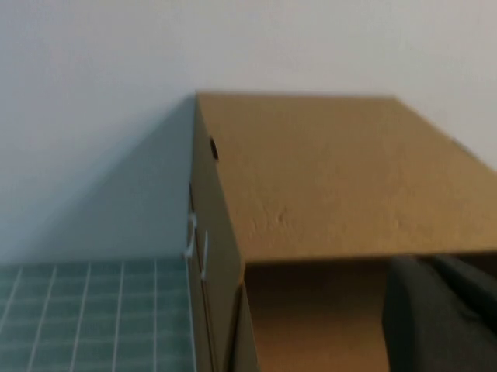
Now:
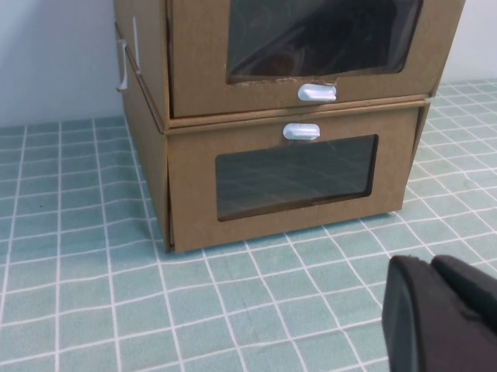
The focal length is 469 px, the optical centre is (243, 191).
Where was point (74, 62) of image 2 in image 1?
[144, 210]
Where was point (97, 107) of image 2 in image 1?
[161, 247]
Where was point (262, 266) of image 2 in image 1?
out of view
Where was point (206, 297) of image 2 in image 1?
out of view
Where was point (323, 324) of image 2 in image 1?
out of view
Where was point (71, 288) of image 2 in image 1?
out of view
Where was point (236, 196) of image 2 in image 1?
out of view
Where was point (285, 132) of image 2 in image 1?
out of view
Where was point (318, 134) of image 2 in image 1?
out of view
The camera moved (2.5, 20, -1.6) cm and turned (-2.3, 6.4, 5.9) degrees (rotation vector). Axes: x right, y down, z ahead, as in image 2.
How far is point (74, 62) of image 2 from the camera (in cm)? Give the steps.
Same point in image 1: (144, 210)
Lens distortion: small
Without the rotation = (144, 210) rotated by (2.3, -6.4, -5.9) degrees = (90, 205)
Disparity in y = 205 − 62 = 143 px
Pixels from centre = 205 − 191 = 14 px
Depth = (focal length × move down − pixels from centre × move ahead) / disparity = (469 × 20 − 14 × (-1.6)) / 143 = (9380 − (-22.4)) / 143 = 9402.4 / 143 = 65.8 cm
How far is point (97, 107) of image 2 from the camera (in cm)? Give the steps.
Same point in image 1: (161, 247)
Lens distortion: small
Without the rotation = (161, 247) rotated by (2.3, -6.4, -5.9) degrees = (112, 240)
Disparity in y = 240 − 107 = 133 px
Pixels from centre = 240 − 191 = 49 px
Depth = (focal length × move down − pixels from centre × move ahead) / disparity = (469 × 20 − 49 × (-1.6)) / 133 = (9380 − (-78.4)) / 133 = 9458.4 / 133 = 71.1 cm
